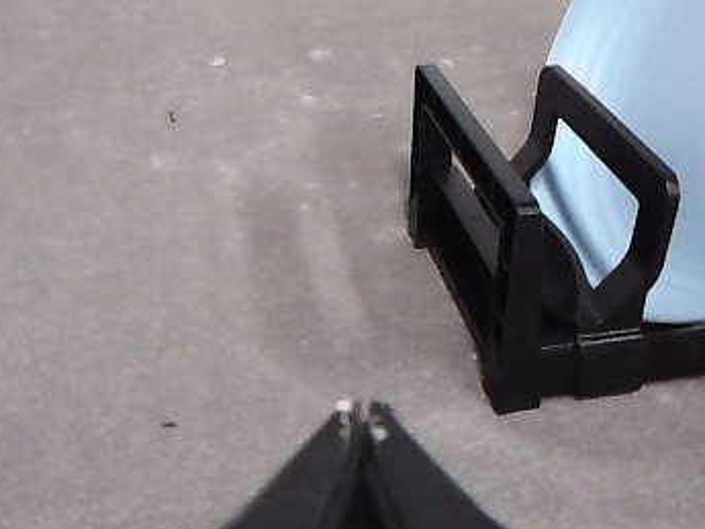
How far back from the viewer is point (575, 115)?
0.349m

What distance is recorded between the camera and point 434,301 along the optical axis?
0.364m

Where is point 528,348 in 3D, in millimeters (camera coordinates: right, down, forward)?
(57, 27, 300)

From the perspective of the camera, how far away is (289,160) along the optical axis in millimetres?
467

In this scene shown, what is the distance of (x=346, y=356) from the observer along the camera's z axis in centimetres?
33.5

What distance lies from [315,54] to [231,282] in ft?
0.868

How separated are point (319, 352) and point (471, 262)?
6.4 centimetres

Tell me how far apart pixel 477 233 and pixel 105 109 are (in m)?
0.274

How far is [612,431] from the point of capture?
0.993ft

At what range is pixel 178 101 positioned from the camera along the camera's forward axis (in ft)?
1.737

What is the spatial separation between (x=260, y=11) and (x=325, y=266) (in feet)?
1.107

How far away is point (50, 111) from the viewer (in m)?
0.515

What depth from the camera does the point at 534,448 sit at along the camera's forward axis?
0.971ft

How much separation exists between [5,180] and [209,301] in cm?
14.8

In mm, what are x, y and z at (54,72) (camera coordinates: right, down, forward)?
(-182, -117, 566)

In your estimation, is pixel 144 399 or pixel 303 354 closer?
pixel 144 399

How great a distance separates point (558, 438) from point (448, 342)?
0.059 m

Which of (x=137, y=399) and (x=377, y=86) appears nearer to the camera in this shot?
(x=137, y=399)

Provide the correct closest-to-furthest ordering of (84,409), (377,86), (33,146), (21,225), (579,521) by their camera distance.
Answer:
(579,521), (84,409), (21,225), (33,146), (377,86)

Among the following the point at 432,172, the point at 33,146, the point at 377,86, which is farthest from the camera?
the point at 377,86

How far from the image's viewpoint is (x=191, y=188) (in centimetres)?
44.1

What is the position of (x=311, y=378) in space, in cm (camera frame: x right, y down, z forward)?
(-1.4, 4.0, 32.4)
